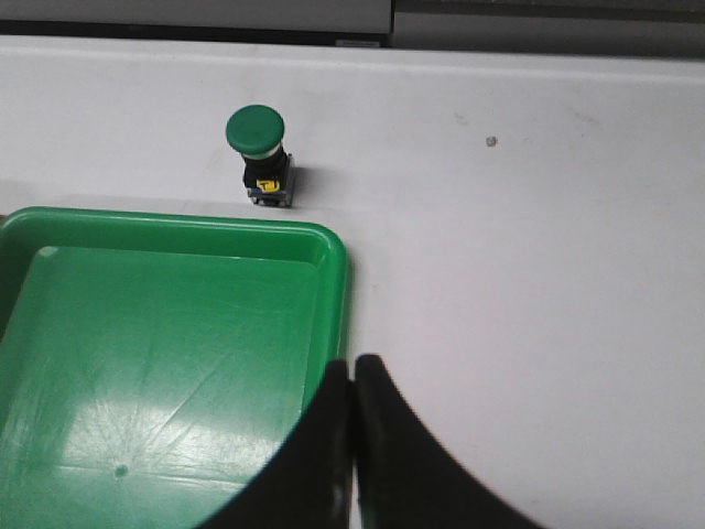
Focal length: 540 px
The point at x=548, y=97 is at a depth of 44.7 cm.
Seen from the camera, the point at x=193, y=101 lies at a depth of 46.0 cm.
Comparing the point at x=167, y=376 with the point at x=397, y=500, the nearer to the camera is the point at x=397, y=500.
The range from the camera to the point at x=468, y=166 is 42.2 cm.
The point at x=34, y=38 is at a depth of 49.9 cm.
Looking through the camera, the point at x=670, y=476 is about 32.4 cm away.
